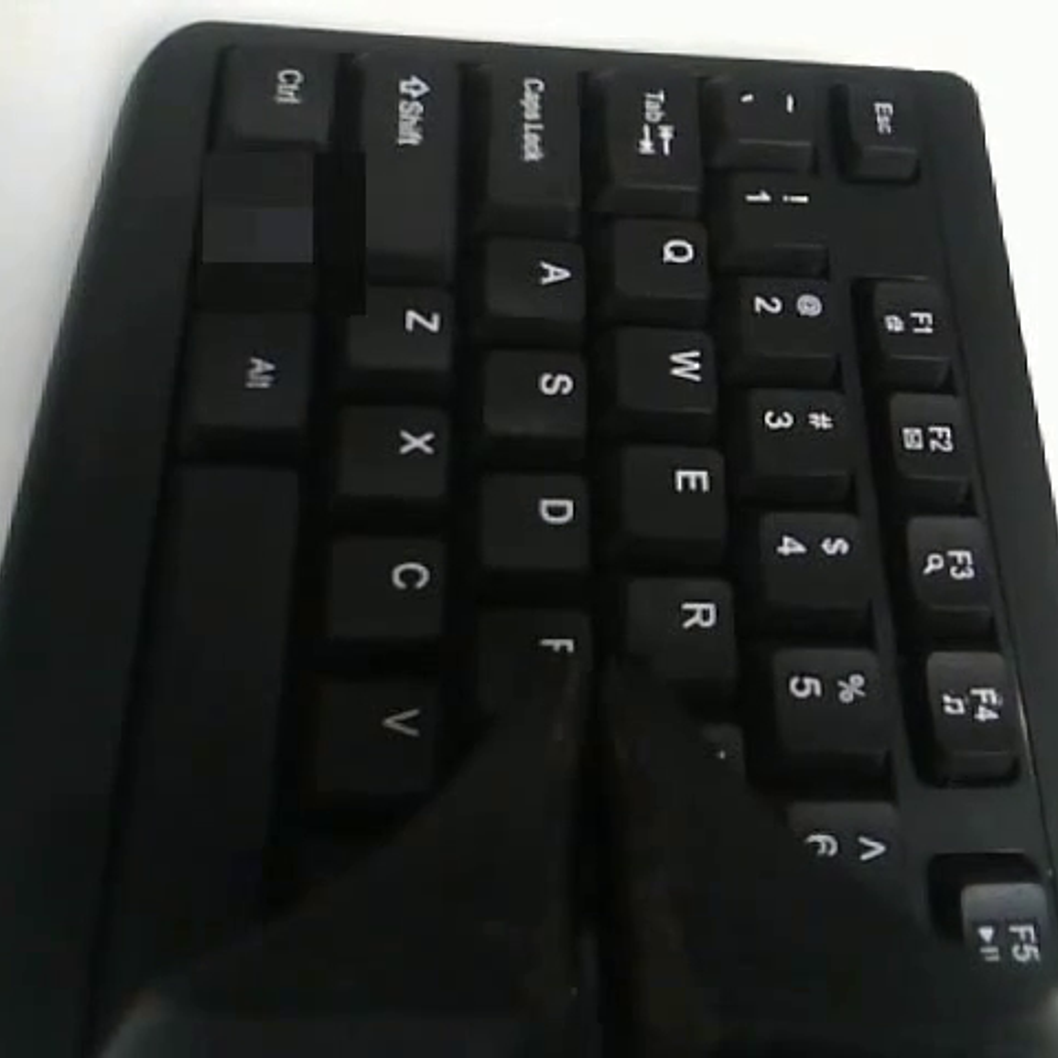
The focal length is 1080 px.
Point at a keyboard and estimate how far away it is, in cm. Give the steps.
Pixel: (474, 358)
Edges: (8, 541), (1055, 539)
Apparent size = √((1055 − 8)² + (541 − 539)²) = 1047 px
Physical size ≈ 14.4 cm
Depth = focal length × physical size / apparent size = 1080 × 14.4 / 1047 = 14.9 cm
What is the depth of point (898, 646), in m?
0.147
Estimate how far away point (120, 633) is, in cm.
13.7
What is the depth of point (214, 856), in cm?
12.6
